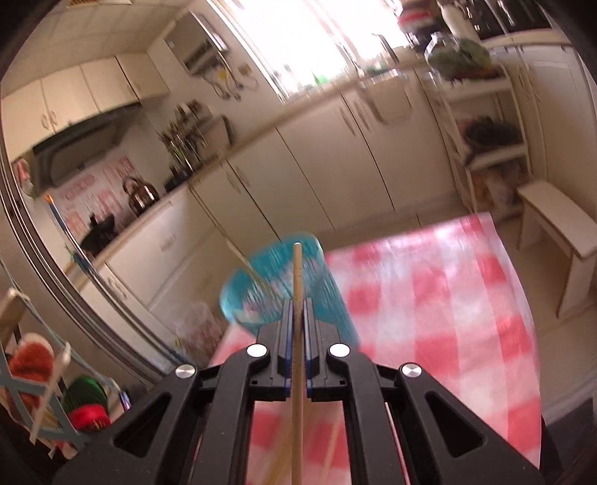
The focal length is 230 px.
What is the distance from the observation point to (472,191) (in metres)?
0.72

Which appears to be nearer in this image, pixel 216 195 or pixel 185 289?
pixel 185 289

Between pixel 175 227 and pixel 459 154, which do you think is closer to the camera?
pixel 459 154

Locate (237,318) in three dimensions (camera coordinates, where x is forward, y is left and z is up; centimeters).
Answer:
(21.1, 6.0, -6.7)

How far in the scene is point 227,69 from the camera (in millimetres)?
1279

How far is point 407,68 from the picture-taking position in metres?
0.68

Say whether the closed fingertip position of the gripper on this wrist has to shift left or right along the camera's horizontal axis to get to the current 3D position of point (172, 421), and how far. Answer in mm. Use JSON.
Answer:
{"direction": "left", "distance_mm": 36}

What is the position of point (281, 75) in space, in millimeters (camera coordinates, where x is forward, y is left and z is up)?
(1319, 125, 1265)

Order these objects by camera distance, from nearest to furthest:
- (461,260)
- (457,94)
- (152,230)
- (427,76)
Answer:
(461,260) → (457,94) → (427,76) → (152,230)

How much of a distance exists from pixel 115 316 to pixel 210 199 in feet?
3.40

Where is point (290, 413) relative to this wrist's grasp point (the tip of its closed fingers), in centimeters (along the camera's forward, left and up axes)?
(12.1, 1.3, -18.2)

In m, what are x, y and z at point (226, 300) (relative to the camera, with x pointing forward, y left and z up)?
(0.254, 0.084, -0.059)

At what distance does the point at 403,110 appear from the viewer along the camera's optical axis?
2.445ft

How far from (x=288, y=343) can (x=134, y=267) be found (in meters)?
1.23

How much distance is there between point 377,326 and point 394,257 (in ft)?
0.46

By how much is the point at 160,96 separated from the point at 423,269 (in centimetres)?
223.7

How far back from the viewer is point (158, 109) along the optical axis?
1.56m

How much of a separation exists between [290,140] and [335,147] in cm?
23.0

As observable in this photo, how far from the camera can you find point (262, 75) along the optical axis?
4.268ft

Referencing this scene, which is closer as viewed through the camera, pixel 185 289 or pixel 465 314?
pixel 465 314

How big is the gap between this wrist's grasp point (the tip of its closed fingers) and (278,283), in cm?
17.4

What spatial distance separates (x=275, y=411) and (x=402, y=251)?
13.23 inches

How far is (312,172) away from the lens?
115.7cm

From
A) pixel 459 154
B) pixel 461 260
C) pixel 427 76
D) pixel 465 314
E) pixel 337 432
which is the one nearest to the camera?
pixel 337 432

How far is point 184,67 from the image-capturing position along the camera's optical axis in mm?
1176

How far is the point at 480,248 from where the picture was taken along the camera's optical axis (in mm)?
280

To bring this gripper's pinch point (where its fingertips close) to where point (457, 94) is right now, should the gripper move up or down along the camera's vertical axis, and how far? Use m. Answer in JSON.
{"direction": "up", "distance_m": 0.576}
